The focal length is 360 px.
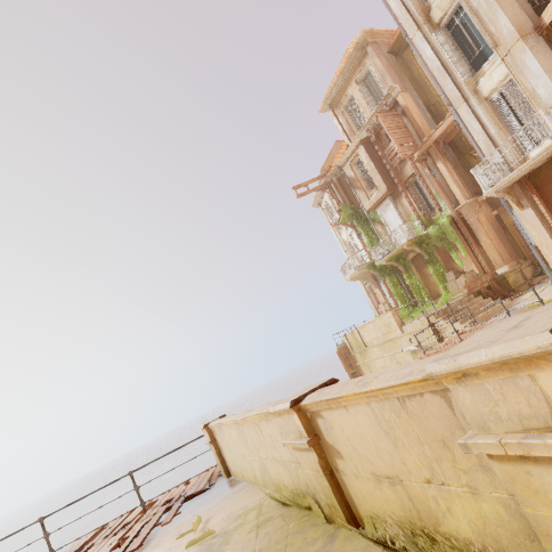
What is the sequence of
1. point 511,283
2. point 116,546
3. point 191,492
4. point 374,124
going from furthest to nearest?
point 374,124, point 511,283, point 191,492, point 116,546

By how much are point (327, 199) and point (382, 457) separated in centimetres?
3135

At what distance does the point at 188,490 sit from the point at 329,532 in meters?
5.60

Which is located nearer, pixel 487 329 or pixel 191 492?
pixel 487 329

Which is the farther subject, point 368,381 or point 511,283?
point 511,283

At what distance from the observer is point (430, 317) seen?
57.9ft

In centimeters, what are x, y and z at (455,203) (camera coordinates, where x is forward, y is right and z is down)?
(2121, 1066, -421)

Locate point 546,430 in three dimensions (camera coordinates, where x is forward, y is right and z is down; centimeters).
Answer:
(122, 98, 56)

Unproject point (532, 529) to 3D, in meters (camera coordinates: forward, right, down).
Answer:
(1.48, 1.14, 1.13)

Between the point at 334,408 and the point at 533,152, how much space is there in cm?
1562

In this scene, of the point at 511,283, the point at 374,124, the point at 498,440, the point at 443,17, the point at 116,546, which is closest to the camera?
the point at 498,440

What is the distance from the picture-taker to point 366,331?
78.7ft

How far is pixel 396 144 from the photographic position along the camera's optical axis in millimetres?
21648

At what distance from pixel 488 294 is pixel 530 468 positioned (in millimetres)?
19878

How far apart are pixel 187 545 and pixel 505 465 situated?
462 cm

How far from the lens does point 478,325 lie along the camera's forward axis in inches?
587

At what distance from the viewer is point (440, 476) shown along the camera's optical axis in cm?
189

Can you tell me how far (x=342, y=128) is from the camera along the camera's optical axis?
27111 millimetres

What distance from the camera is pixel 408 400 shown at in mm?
1941

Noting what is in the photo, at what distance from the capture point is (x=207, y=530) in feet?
15.9

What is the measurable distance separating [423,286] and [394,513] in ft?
79.1

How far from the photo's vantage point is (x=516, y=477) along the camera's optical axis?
1384 mm

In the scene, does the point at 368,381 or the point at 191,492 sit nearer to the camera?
the point at 368,381
